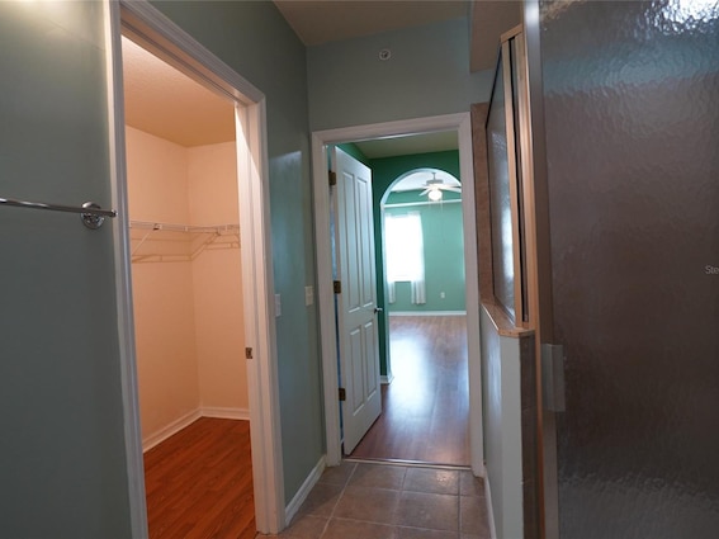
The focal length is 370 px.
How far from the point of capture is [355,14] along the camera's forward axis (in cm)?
214

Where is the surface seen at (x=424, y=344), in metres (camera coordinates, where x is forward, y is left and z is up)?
(6.06, -1.04, -1.21)

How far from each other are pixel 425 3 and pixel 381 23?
287 mm

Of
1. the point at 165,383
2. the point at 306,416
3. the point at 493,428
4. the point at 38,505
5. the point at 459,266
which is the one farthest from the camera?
the point at 459,266

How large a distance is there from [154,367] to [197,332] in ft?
1.75

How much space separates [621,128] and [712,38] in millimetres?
312

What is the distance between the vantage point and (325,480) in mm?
2325

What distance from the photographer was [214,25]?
4.91ft

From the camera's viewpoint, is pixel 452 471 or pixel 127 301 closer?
pixel 127 301

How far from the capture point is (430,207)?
8786 mm

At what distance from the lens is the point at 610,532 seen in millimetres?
1016

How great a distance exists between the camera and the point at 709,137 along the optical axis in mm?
979

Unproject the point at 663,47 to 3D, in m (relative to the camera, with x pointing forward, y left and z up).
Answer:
(0.99, -0.78, 0.57)

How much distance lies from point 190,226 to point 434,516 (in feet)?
9.54

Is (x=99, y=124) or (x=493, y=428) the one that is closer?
(x=99, y=124)

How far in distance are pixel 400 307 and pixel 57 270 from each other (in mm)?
8502

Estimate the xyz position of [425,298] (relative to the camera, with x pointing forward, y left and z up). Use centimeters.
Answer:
(892, -156, -70)

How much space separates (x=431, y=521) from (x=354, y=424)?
911mm

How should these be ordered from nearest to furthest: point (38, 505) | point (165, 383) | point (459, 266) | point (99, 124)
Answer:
point (38, 505) → point (99, 124) → point (165, 383) → point (459, 266)

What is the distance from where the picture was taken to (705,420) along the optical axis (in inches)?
38.8

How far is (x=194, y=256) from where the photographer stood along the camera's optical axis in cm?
340

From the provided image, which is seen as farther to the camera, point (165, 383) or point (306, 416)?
point (165, 383)

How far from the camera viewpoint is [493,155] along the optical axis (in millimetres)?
1767
